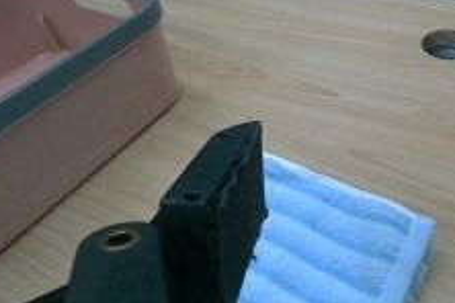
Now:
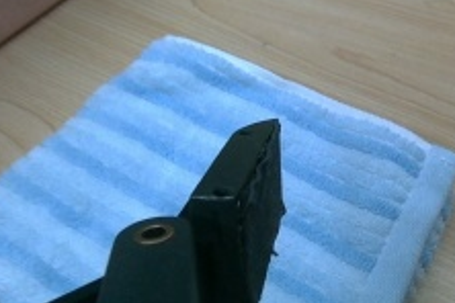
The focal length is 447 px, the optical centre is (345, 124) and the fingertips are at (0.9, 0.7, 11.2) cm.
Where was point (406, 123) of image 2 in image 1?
[400, 200]
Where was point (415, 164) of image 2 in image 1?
[405, 227]
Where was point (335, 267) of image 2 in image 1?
[356, 295]
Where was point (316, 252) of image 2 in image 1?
[343, 287]
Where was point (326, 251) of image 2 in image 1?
[350, 286]
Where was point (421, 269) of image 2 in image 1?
[412, 295]
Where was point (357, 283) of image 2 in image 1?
out of view
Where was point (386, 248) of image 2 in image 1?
[388, 281]
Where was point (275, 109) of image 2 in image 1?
[312, 194]
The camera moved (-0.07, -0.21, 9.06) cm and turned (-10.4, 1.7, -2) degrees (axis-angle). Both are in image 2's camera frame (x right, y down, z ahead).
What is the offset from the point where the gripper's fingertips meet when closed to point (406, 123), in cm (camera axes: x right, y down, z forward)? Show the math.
Same point in image 1: (400, 200)
Lens distortion: small
With the camera's turn undone = (400, 200) rotated by (10.4, -1.7, 2) degrees = (385, 120)
Parallax in x = 385 - 406 = -21 px
Pixels from centre = 385 - 345 = 40 px
Depth = (focal length * move right - pixels from centre * move ahead) / parallax = (447 * (-0.07) - 40 * 9.06) / (-21) = (-31.29 - 362.4) / (-21) = -393.69 / (-21) = 18.7 cm
Right of the camera = (x - centre x) * depth / focal length = (406 - 345) * 18.7 / 447 = 2.6 cm
Down from the camera = (y - centre y) * depth / focal length = (123 - 124) * 18.7 / 447 = 0.0 cm
From the fingertips = (right, down, depth) - fingertips = (2.6, 0.0, 18.7) - (0.9, 0.7, 11.2) = (1.7, -0.7, 7.5) cm
Would closing now pinch that exact spot? no
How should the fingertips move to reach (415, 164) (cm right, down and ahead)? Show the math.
Same point in image 1: (405, 227)
Lens distortion: small
With the camera's turn undone = (405, 227) rotated by (10.4, -1.7, 2) degrees = (388, 146)
Parallax in x = 388 - 415 = -27 px
Pixels from centre = 388 - 345 = 43 px
Depth = (focal length * move right - pixels from centre * move ahead) / parallax = (447 * (-0.07) - 43 * 9.06) / (-27) = (-31.29 - 389.58) / (-27) = -420.87 / (-27) = 15.6 cm
Right of the camera = (x - centre x) * depth / focal length = (415 - 345) * 15.6 / 447 = 2.4 cm
Down from the camera = (y - centre y) * depth / focal length = (164 - 124) * 15.6 / 447 = 1.4 cm
From the fingertips = (right, down, depth) - fingertips = (2.4, 1.4, 15.6) - (0.9, 0.7, 11.2) = (1.5, 0.7, 4.4) cm
Would closing now pinch that exact spot? no
